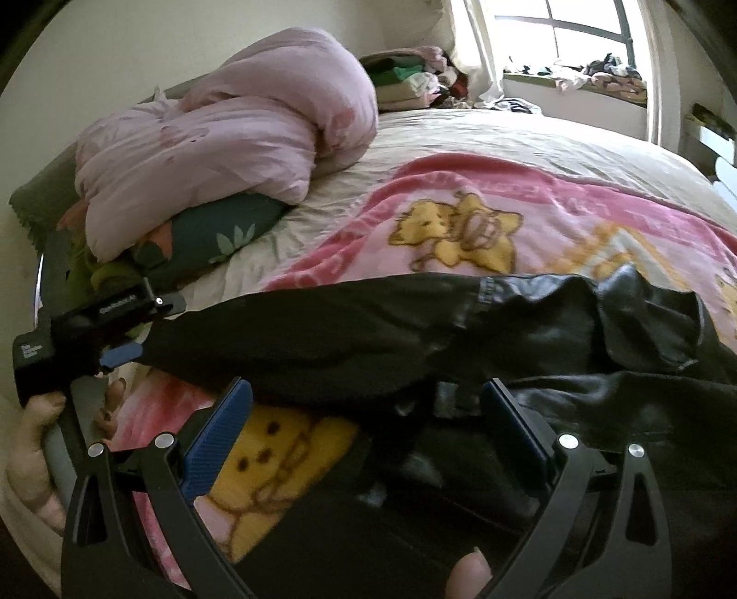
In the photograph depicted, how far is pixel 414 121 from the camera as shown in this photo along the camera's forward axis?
3.746 feet

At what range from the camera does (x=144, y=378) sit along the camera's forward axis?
31.0 centimetres

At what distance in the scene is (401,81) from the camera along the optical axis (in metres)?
1.369

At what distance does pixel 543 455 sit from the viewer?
0.199 feet

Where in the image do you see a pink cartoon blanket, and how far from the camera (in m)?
(459, 202), 0.432 m

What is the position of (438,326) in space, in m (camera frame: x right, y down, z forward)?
(0.062, 0.020, 0.236)

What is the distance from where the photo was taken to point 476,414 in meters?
0.162

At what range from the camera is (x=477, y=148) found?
0.692 metres

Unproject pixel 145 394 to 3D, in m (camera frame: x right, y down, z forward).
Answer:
(-0.298, 0.124, 0.282)

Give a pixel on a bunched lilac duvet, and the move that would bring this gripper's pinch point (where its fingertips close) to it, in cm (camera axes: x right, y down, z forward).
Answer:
(230, 138), offset (-24.7, -33.6, 28.1)

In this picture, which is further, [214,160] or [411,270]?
[214,160]

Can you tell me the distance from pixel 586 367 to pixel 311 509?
24.2 centimetres

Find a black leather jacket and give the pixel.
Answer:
(529, 349)

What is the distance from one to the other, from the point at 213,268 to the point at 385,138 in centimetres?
82.3

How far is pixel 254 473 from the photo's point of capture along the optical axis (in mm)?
191

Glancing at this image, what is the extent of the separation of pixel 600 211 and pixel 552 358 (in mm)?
354

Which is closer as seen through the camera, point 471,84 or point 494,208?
point 494,208

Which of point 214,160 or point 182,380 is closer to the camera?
point 182,380

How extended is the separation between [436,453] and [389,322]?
0.132 meters

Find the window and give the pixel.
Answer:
(576, 37)

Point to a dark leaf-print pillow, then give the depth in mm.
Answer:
(217, 238), 489 mm

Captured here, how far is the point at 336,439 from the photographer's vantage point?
20.3cm
